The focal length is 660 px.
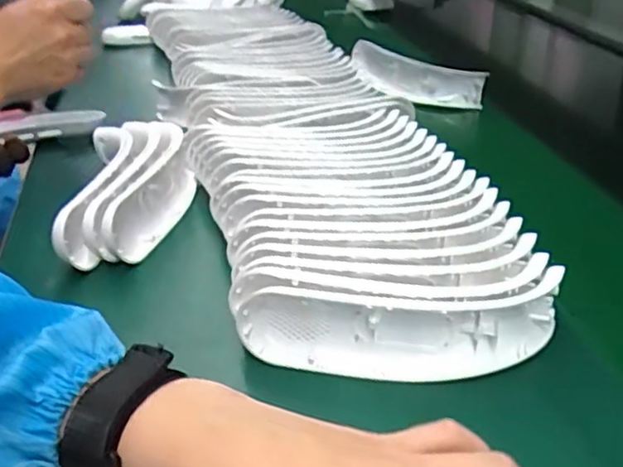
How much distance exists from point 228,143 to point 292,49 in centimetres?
32.3

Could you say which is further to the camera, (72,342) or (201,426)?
(72,342)

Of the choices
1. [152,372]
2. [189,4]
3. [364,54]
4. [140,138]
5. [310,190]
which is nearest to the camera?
[152,372]

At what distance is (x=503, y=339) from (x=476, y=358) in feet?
0.063

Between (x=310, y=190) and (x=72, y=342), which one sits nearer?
(x=72, y=342)

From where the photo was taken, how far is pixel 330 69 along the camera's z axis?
78.7 centimetres

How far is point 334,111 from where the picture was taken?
65.0cm

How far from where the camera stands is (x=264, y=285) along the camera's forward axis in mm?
403

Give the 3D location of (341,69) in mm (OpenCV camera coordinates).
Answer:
(36, -194, 780)

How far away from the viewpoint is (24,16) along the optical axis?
0.592 m

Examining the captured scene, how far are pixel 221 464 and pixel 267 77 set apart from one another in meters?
0.553

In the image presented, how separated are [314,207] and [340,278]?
0.310 ft

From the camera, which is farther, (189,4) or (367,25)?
(367,25)

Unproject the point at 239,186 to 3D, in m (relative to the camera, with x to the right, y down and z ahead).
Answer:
(-0.055, -0.036, 0.502)

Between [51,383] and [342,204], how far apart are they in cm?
26.5

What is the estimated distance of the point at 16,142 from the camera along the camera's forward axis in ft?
2.299

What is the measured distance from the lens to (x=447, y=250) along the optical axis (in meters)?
0.426

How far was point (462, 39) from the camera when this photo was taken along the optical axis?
96.22 inches

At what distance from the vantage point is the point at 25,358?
0.269 m

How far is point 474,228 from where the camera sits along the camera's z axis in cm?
45.2

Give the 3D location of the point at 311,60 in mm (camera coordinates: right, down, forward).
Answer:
(1, -216, 819)

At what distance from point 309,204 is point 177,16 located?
24.75 inches

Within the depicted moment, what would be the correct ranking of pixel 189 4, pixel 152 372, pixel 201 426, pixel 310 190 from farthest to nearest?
1. pixel 189 4
2. pixel 310 190
3. pixel 152 372
4. pixel 201 426
